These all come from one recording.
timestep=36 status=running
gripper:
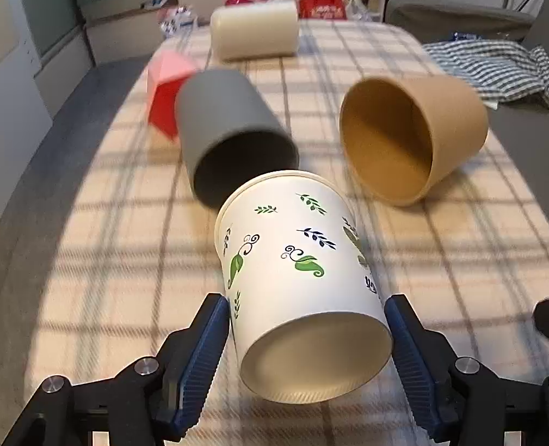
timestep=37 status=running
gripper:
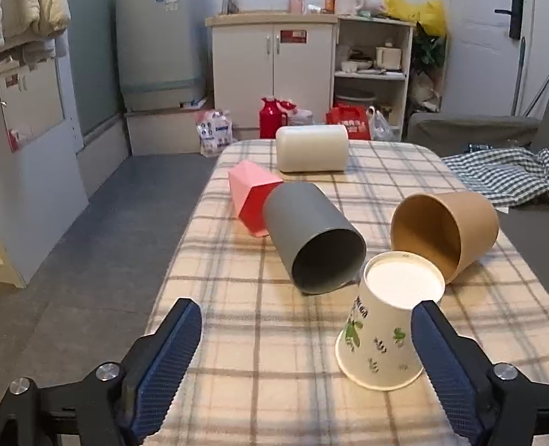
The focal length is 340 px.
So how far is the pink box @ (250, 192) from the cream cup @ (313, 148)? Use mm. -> 168mm or so.
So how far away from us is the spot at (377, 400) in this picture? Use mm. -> Looks like 202mm.
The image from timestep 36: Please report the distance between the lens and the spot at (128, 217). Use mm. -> 233mm.
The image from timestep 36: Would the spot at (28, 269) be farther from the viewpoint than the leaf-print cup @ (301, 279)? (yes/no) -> Yes.
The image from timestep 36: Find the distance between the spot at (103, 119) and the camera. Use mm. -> Estimated at 1252mm.
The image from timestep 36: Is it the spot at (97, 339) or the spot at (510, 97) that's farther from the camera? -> The spot at (510, 97) is further.
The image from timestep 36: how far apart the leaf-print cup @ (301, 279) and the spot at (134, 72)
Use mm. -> Roughly 1793mm.
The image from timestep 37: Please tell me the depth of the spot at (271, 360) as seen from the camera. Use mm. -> I'd say 237mm.
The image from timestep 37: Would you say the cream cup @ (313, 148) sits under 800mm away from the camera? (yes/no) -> Yes.
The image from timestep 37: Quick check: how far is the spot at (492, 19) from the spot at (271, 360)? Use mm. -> My estimate is 1919mm.
